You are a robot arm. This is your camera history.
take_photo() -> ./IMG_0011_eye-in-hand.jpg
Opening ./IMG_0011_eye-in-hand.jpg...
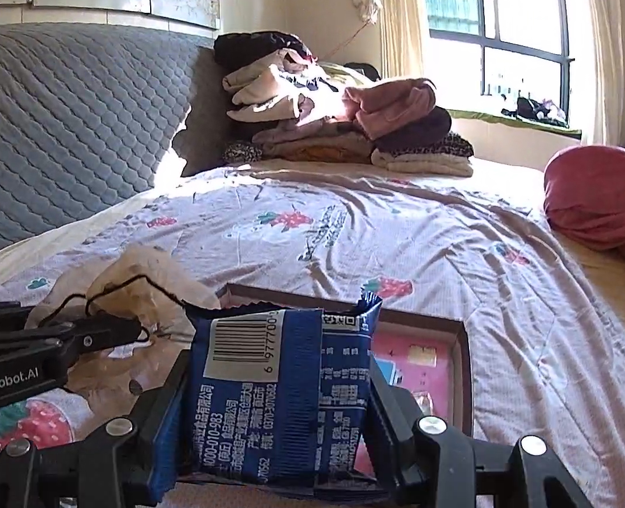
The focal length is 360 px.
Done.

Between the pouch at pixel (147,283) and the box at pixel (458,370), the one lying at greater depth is the box.
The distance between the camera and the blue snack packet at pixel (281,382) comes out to 89 millimetres.
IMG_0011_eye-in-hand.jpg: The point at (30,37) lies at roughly 574 millimetres from the camera.
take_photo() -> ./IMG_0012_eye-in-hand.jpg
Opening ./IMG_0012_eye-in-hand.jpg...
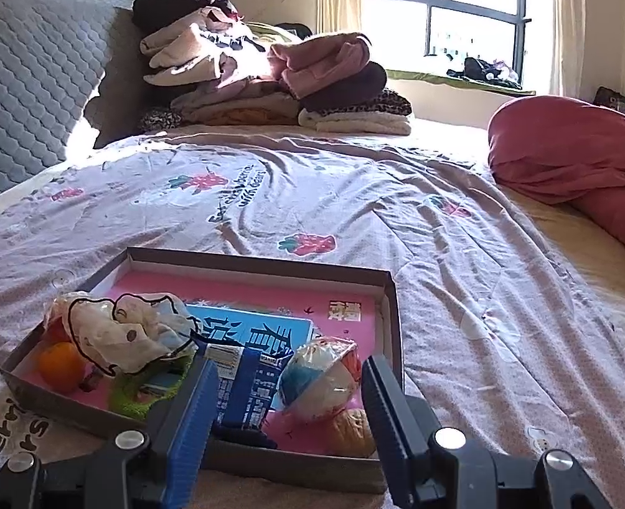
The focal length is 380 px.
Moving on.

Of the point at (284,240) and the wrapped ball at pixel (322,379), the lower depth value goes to the wrapped ball at pixel (322,379).
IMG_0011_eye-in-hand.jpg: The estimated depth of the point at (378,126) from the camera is 1194 millimetres.
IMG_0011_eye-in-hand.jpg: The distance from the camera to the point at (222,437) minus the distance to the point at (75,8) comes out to -741 millimetres.
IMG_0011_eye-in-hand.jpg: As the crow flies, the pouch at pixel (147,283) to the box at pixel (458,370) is 304 millimetres.
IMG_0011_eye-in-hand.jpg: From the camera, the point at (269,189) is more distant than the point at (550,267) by 371 millimetres.
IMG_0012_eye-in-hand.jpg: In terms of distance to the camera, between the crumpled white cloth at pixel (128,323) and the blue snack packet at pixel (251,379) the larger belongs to the crumpled white cloth.
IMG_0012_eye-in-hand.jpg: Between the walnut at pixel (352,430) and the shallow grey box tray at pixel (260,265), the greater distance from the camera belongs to the shallow grey box tray.
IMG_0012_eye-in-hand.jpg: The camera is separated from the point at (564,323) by 336 millimetres.
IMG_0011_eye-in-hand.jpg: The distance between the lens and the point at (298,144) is 1362 millimetres.
